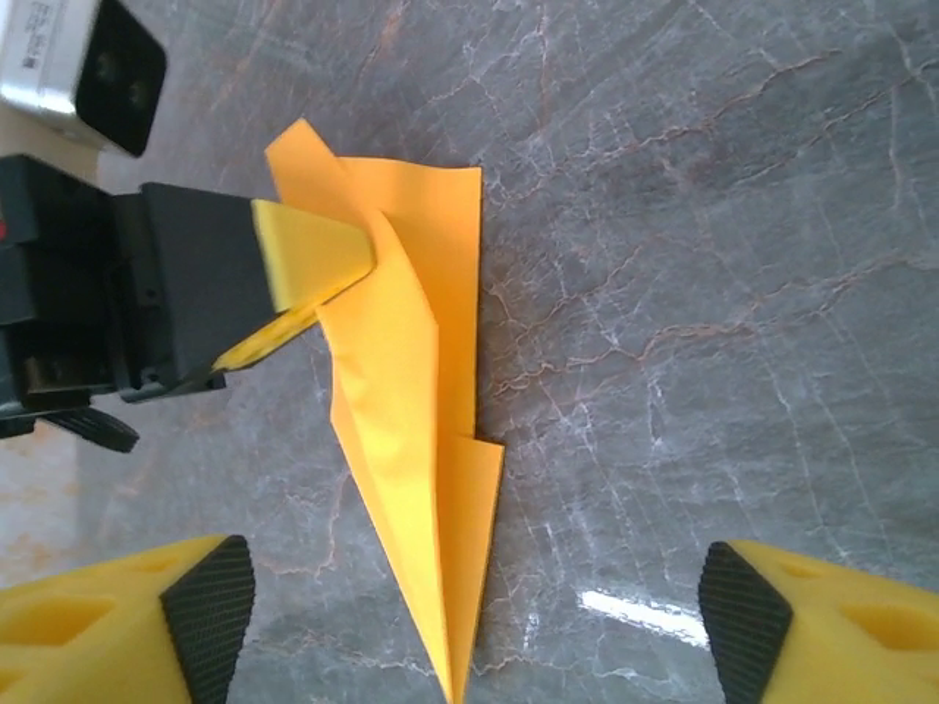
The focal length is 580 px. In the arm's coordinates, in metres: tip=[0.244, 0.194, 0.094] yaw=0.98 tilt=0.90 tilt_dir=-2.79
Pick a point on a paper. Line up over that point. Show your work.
Paper: at (399, 330)
Going straight down, the gripper lands at: (696, 486)
Offset right in the picture: about -0.084 m
Offset up in the picture: about 0.042 m
Picture right, in the arm's axes = (cos(yaw), sin(yaw)) = (cos(0.98), sin(0.98)) = (0.557, 0.830)
Picture up, in the arm's axes = (-sin(yaw), cos(yaw)) = (-0.830, 0.557)
Move = offset right * picture right + offset up * picture up = -0.084 * (0.557, 0.830) + 0.042 * (-0.830, 0.557) = (-0.082, -0.046) m
Goal = tip + move = (0.244, 0.194) + (-0.082, -0.046) = (0.162, 0.148) m
Distance to move = sqrt((-0.082)^2 + (-0.046)^2) = 0.094 m
Lined up already (within 0.02 m)? 0.094 >= 0.02, so no
